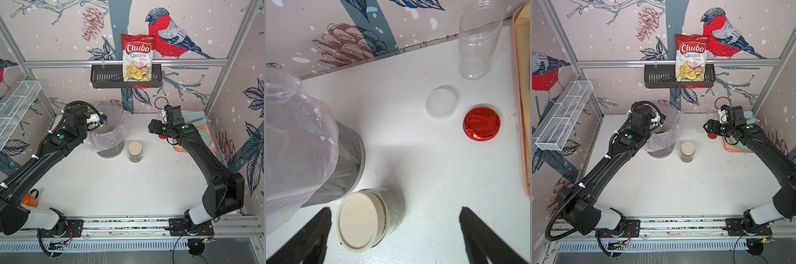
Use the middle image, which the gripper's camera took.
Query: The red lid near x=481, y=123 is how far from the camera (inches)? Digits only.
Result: 11.4
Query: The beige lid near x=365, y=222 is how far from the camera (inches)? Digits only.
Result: 8.9
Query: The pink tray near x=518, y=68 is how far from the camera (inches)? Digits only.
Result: 11.5
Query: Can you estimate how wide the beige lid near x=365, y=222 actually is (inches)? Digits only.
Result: 3.2
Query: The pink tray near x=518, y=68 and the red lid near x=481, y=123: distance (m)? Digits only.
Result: 0.123
